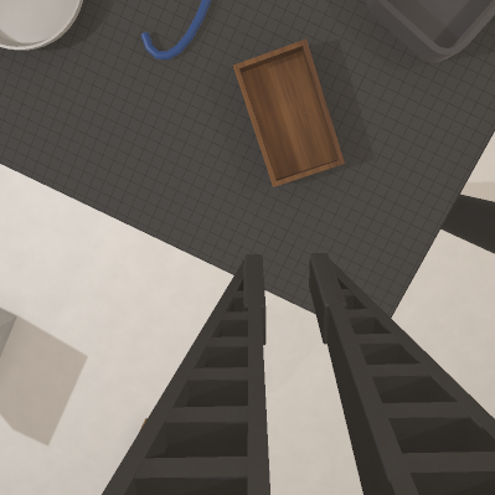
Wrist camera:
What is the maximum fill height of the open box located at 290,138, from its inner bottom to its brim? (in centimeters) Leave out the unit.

1.8

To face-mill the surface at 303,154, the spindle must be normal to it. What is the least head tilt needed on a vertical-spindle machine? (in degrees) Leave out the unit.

0

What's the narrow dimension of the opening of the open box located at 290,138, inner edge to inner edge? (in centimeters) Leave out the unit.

5.1

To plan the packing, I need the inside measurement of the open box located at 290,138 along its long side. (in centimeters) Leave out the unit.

9.1

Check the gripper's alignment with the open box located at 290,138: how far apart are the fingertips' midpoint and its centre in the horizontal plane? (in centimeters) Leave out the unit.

6.6

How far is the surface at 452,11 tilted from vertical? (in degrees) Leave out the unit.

90

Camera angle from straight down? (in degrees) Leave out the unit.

13

